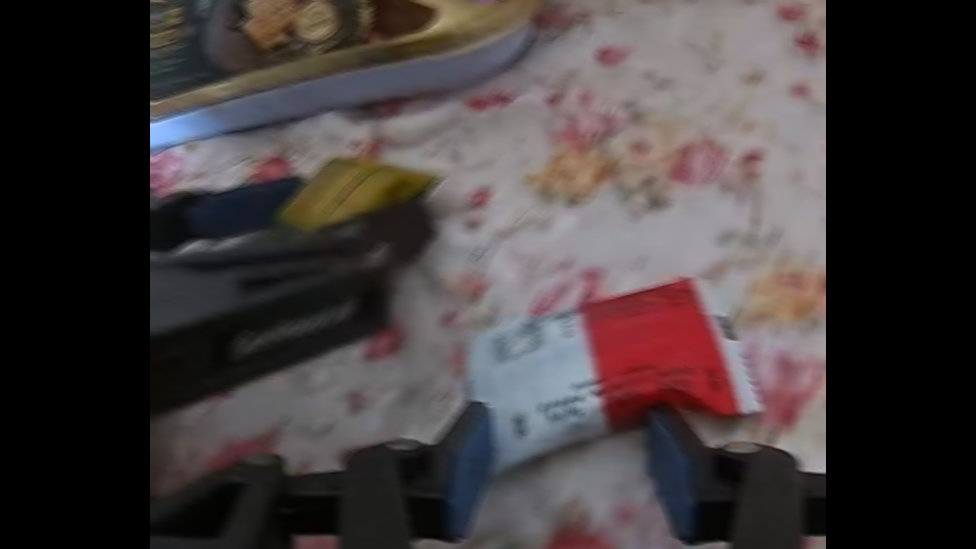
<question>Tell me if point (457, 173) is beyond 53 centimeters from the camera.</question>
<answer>No</answer>
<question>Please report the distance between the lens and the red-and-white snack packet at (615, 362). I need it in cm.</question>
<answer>15.7 centimeters</answer>
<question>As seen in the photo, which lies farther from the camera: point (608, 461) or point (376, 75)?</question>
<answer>Point (376, 75)</answer>
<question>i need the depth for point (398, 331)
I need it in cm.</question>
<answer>21.2 centimeters</answer>
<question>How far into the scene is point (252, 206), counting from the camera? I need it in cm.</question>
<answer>23.4 centimeters</answer>
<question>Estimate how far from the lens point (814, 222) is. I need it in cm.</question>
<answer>19.3 centimeters</answer>
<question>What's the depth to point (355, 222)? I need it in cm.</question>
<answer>20.3 centimeters</answer>
